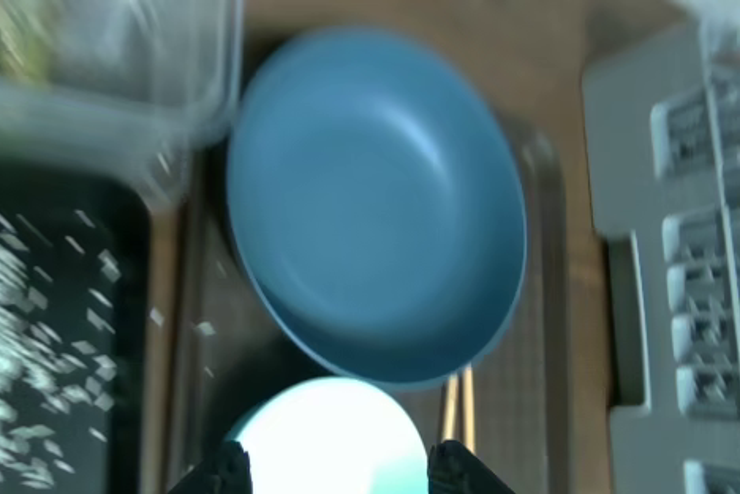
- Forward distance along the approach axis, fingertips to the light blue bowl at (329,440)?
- Approximately 15.6 centimetres.
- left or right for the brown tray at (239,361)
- Left.
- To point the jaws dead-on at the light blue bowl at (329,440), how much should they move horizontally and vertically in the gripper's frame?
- Left 0.3 centimetres, then down 13.8 centimetres.
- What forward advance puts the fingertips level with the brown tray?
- Approximately 16.3 centimetres.
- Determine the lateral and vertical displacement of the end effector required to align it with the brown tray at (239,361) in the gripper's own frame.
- Left 5.2 centimetres, then down 8.8 centimetres.
